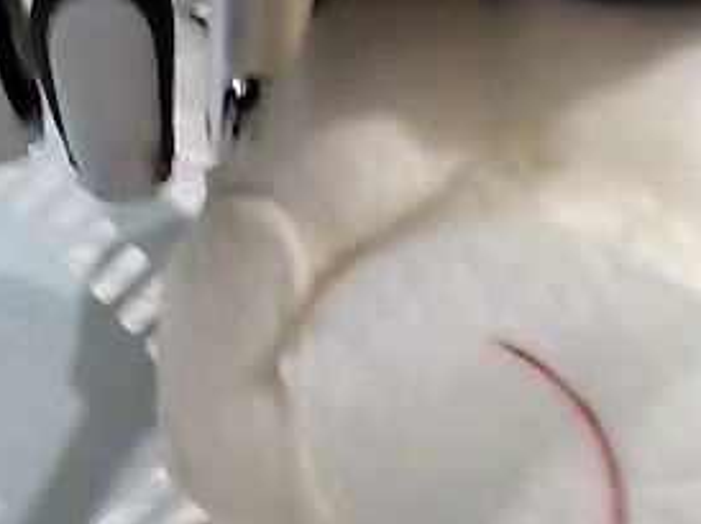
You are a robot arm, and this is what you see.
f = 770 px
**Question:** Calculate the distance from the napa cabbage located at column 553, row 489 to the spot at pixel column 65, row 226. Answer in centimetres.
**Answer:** 20.8 centimetres

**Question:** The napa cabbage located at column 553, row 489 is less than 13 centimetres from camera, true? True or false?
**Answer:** true

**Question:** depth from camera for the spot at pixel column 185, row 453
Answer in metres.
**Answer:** 0.089 metres

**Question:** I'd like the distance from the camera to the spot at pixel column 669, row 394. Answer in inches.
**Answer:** 2.8 inches

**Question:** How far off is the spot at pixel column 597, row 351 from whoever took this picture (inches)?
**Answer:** 2.9 inches

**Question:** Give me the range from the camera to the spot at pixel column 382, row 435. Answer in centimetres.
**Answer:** 7.7 centimetres

